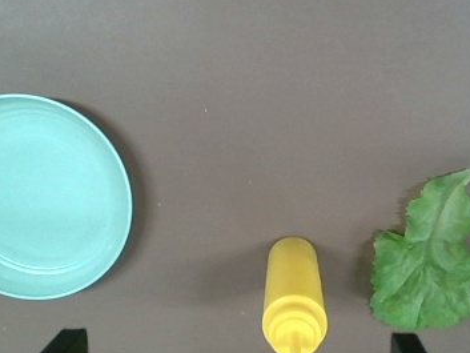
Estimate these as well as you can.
Which way should the gripper move sideways to back away from the leaf, right or left, from the camera's view?
=> left
The mint-green plate at pixel x=27, y=193 gets reached by a sideways scan starting at the image centre if the scan goes which way, right or left?
=> left
Seen from the camera, does reaching the yellow squeeze bottle at pixel x=293, y=313 from its left put the hand between the leaf and the yellow squeeze bottle at pixel x=293, y=313?
=> no
If someone blew on the mint-green plate at pixel x=27, y=193 from the side facing the middle of the photo, which way would it drift in the image, right or left?
=> left
